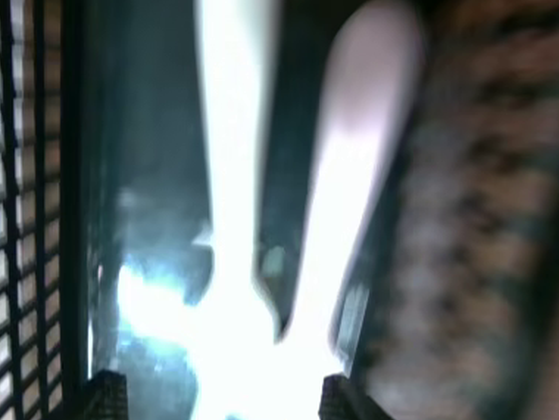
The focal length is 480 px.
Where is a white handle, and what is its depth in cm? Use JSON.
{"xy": [377, 44], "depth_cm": 14.3}
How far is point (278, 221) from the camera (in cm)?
16.2
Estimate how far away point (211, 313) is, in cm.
17.4
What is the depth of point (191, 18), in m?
0.146
